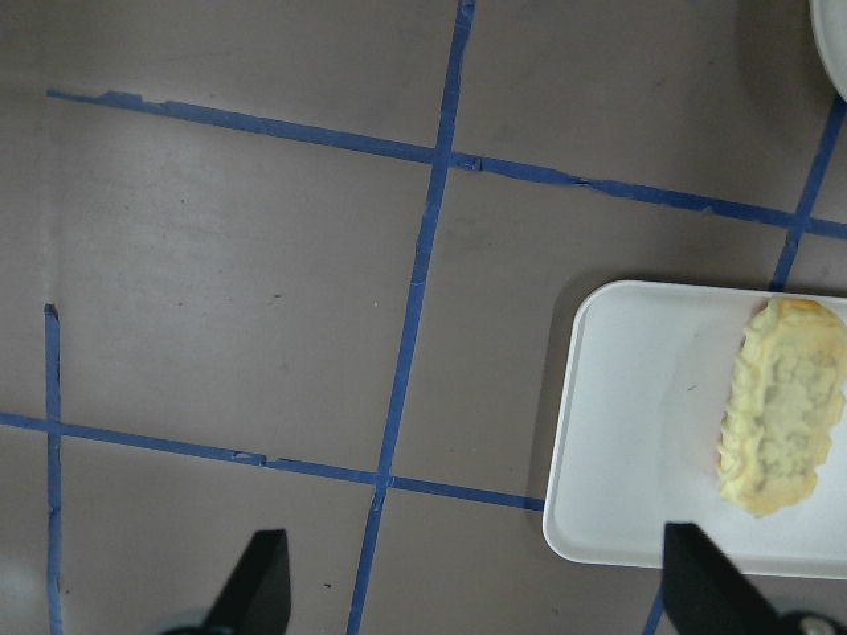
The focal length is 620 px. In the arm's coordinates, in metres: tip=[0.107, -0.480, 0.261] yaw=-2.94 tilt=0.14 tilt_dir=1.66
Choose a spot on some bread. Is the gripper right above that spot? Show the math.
Bread: at (786, 402)
Spot straight below the gripper: (449, 306)
Offset right in the image ≈ 0.213 m
Offset up in the image ≈ -0.059 m
Image right, in the arm's axes = (cos(yaw), sin(yaw)) = (cos(-2.94), sin(-2.94)) = (-0.980, -0.200)
Image up, in the arm's axes = (-sin(yaw), cos(yaw)) = (0.200, -0.980)
Move = offset right × image right + offset up × image up = 0.213 × (-0.980, -0.200) + (-0.059) × (0.200, -0.980) = (-0.221, 0.015) m
New position = tip + move = (0.107, -0.480) + (-0.221, 0.015) = (-0.114, -0.465) m
Length of the move = √((-0.221)² + 0.015²) = 0.222 m
Lined up (within 0.02 m)? 0.222 ≥ 0.02, so no
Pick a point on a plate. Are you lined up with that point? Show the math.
Plate: at (654, 344)
Spot straight below the gripper: (449, 306)
Offset right in the image ≈ 0.141 m
Offset up in the image ≈ -0.030 m
Image right, in the arm's axes = (cos(yaw), sin(yaw)) = (cos(-2.94), sin(-2.94)) = (-0.980, -0.200)
Image up, in the arm's axes = (-sin(yaw), cos(yaw)) = (0.200, -0.980)
Move = offset right × image right + offset up × image up = 0.141 × (-0.980, -0.200) + (-0.030) × (0.200, -0.980) = (-0.144, 0.001) m
New position = tip + move = (0.107, -0.480) + (-0.144, 0.001) = (-0.037, -0.479) m
Length of the move = √((-0.144)² + 0.001²) = 0.144 m
Lined up (within 0.02 m)? 0.144 ≥ 0.02, so no
